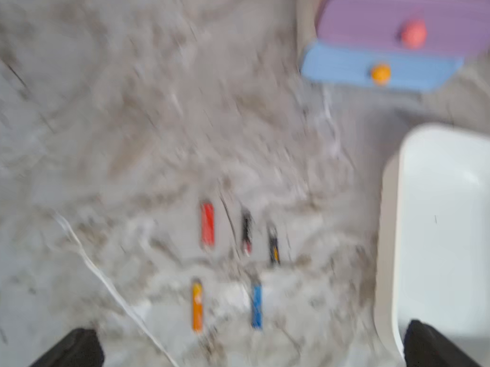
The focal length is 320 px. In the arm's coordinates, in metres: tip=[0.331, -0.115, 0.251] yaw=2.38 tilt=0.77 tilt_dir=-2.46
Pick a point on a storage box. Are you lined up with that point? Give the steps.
Storage box: pixel (387, 241)
Spot straight below the gripper: (223, 287)
Offset right in the image ≈ 0.171 m
Offset up in the image ≈ 0.043 m
Image right, in the arm's axes = (cos(yaw), sin(yaw)) = (cos(2.38), sin(2.38)) = (-0.724, 0.690)
Image up, in the arm's axes = (-sin(yaw), cos(yaw)) = (-0.690, -0.724)
Move = offset right × image right + offset up × image up = 0.171 × (-0.724, 0.690) + 0.043 × (-0.690, -0.724) = (-0.153, 0.087) m
New position = tip + move = (0.331, -0.115) + (-0.153, 0.087) = (0.178, -0.028) m
Distance to move = √((-0.153)² + 0.087²) = 0.176 m
Lined up (within 0.02 m)? 0.176 ≥ 0.02, so no
